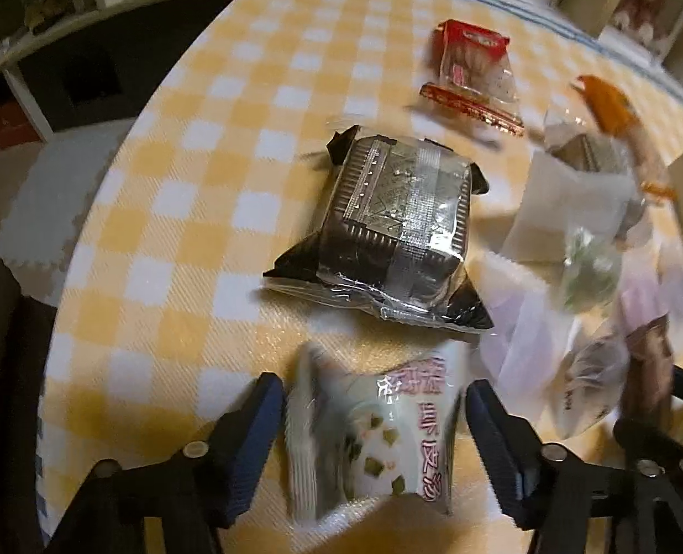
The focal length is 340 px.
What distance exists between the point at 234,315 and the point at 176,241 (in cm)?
4.6

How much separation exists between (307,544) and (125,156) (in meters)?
0.207

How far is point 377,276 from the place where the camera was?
0.131 m

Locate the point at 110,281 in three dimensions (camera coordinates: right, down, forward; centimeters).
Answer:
(-10.8, 0.1, 13.9)

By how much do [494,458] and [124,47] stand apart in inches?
26.89

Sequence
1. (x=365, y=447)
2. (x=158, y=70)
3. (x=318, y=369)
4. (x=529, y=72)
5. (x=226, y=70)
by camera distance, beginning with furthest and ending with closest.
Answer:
(x=158, y=70) > (x=529, y=72) > (x=226, y=70) > (x=318, y=369) > (x=365, y=447)

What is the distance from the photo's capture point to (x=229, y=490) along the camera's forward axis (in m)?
0.071

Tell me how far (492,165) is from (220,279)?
0.533 feet

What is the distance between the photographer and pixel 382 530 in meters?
0.115

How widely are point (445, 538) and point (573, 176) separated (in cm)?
17.9

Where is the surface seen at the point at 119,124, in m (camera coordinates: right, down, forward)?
(-0.436, -0.298, 0.537)

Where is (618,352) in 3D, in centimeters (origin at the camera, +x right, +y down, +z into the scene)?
(12.9, 3.4, 12.6)

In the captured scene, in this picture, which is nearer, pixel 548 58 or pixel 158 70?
pixel 548 58

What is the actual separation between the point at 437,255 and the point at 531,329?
0.065 metres

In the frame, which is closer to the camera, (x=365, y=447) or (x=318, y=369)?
(x=365, y=447)

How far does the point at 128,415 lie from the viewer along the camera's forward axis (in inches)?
4.74

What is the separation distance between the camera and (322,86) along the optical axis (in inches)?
7.89

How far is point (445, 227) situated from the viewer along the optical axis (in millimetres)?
133

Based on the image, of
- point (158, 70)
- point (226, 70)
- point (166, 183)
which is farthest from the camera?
point (158, 70)

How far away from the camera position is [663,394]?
0.122 meters

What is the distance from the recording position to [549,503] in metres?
0.056

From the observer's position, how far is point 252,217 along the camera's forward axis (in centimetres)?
16.3
